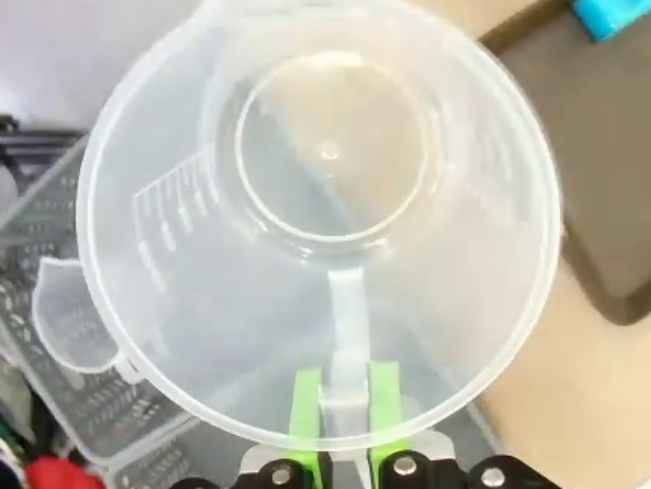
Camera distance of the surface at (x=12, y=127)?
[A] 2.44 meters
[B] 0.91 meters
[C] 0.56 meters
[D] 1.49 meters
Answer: [D]
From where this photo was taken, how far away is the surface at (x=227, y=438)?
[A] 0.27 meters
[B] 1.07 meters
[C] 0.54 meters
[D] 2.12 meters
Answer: [C]
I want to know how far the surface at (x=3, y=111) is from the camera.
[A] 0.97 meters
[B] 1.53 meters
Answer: [B]
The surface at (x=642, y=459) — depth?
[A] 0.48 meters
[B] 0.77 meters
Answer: [A]
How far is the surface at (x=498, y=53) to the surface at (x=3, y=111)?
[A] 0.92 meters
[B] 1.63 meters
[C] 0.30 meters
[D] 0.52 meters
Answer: [B]
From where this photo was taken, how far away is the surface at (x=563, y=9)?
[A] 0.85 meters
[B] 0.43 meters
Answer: [B]
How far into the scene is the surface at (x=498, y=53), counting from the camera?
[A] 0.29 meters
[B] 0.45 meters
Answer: [B]
